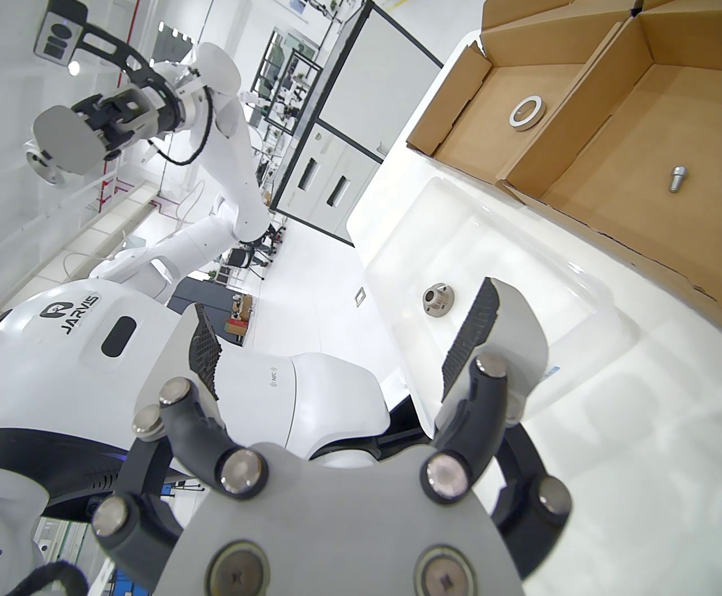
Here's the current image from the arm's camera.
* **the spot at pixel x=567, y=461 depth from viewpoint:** 25.2 centimetres
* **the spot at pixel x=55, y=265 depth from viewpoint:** 429.3 centimetres
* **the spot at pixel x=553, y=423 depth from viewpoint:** 27.1 centimetres
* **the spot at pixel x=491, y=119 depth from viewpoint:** 46.9 centimetres
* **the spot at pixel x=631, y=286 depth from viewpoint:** 24.8 centimetres
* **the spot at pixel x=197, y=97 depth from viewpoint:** 32.0 centimetres
